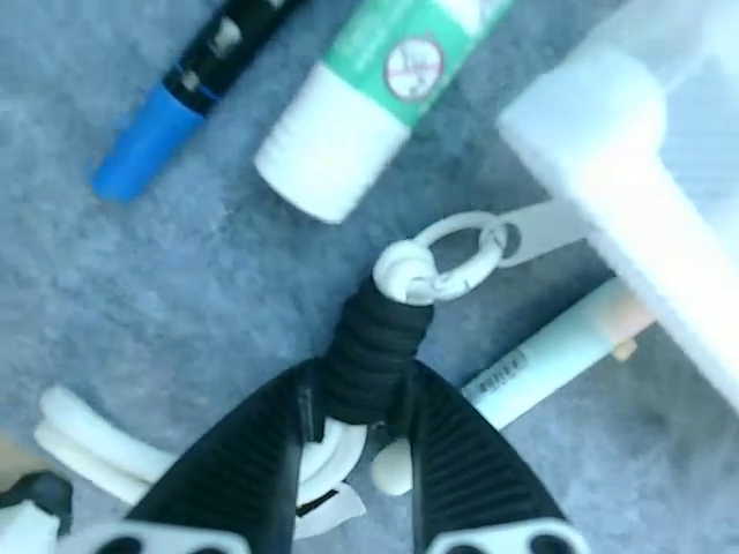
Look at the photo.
Input: What's the depth to the spot at (479, 102)?
A) 17 centimeters
B) 10 centimeters
C) 31 centimeters
Output: B)
Input: distance the spot at (441, 501) and the spot at (644, 375)
A) 6 centimeters
B) 12 centimeters
C) 2 centimeters
D) 3 centimeters
Output: A)
Input: How far off is the spot at (490, 174) from the spot at (90, 476)?
A) 12 centimeters
B) 7 centimeters
Output: A)
Input: Tell me the distance from the viewpoint to the spot at (355, 412).
A) 6 centimeters
B) 20 centimeters
C) 11 centimeters
Output: C)
